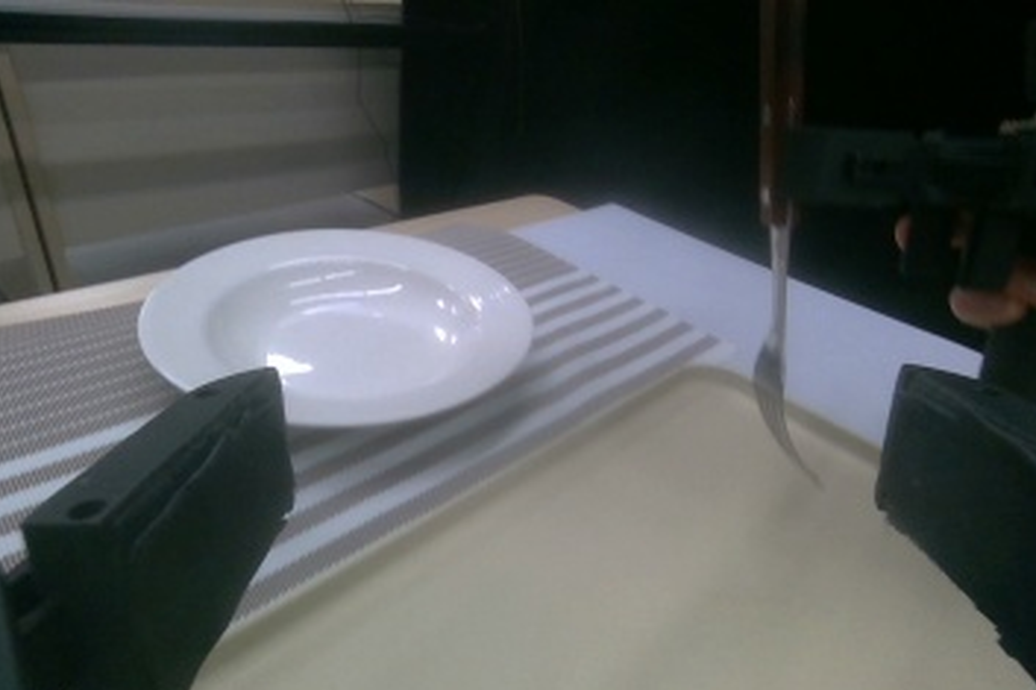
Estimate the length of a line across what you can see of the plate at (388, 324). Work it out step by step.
Physical size ≈ 20.6 cm
Edges: (139, 327), (529, 327)
Size in pixels = 529 − 139 = 390 px
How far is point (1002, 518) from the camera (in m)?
0.071
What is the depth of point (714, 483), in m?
0.326
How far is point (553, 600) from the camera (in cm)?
25.6
